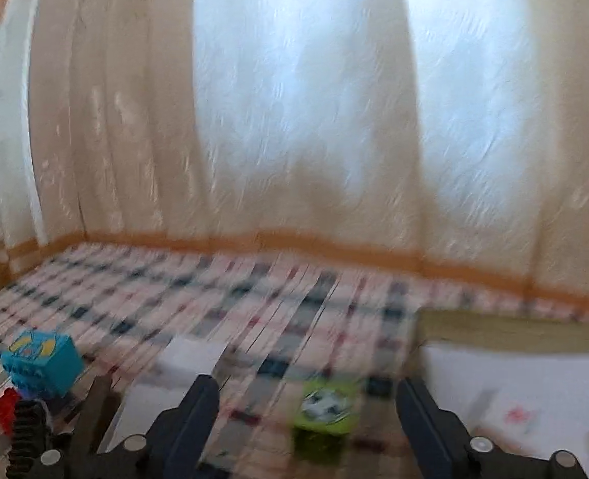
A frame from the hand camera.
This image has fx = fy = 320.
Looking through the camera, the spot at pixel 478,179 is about 11.7 inches away.
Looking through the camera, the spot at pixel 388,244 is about 14.4 inches away.
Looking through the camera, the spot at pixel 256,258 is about 16.7 inches away.
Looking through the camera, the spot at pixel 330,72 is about 12.6 inches away.
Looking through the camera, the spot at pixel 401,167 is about 12.7 inches away.
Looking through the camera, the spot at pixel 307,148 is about 14.8 inches away.
